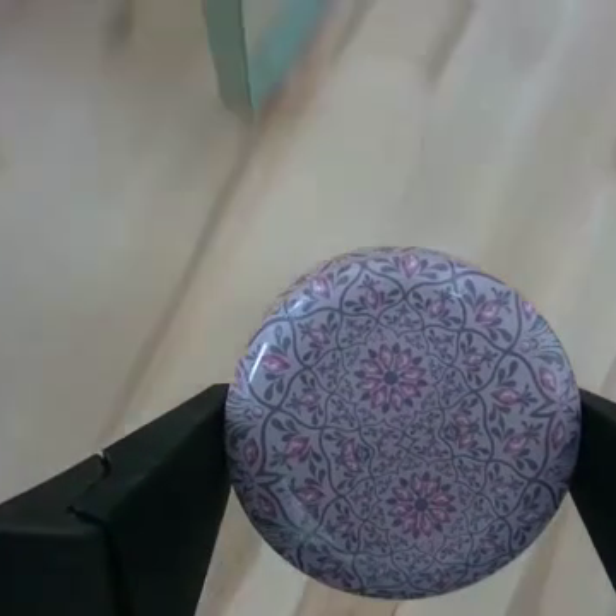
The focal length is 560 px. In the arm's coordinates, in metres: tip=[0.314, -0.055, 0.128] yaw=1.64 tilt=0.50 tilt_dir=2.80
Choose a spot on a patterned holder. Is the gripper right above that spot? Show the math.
Patterned holder: at (402, 402)
Going straight down, the gripper lands at: (399, 410)
Offset right in the image ≈ -0.005 m
Offset up in the image ≈ 0.003 m
Image right, in the arm's axes = (cos(yaw), sin(yaw)) = (cos(1.64), sin(1.64)) = (-0.069, 0.998)
Image up, in the arm's axes = (-sin(yaw), cos(yaw)) = (-0.998, -0.069)
Move = offset right × image right + offset up × image up = -0.005 × (-0.069, 0.998) + 0.003 × (-0.998, -0.069) = (-0.003, -0.005) m
Target = tip + move = (0.314, -0.055) + (-0.003, -0.005) = (0.311, -0.060) m
Distance to move = √((-0.003)² + (-0.005)²) = 0.006 m
Lined up (within 0.02 m)? 0.006 < 0.02, so yes
